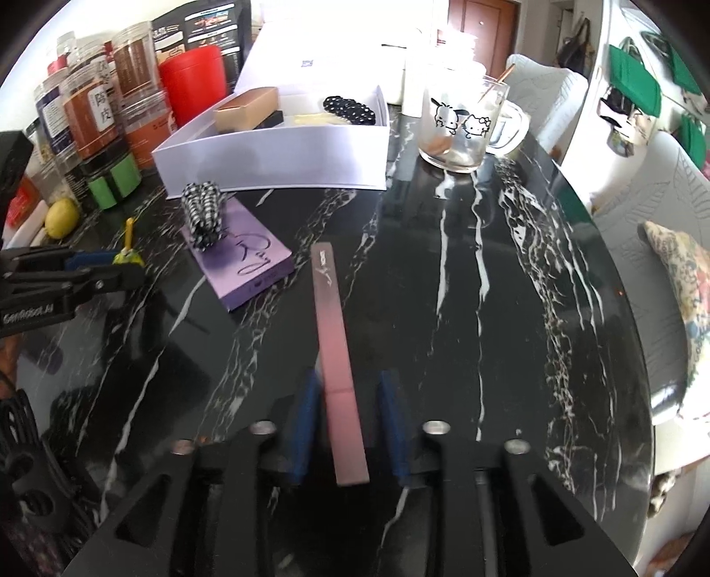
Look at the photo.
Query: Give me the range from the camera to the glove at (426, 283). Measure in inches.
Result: not visible
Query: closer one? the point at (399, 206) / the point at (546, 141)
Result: the point at (399, 206)
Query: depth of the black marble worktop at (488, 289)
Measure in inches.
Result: 6.4 in
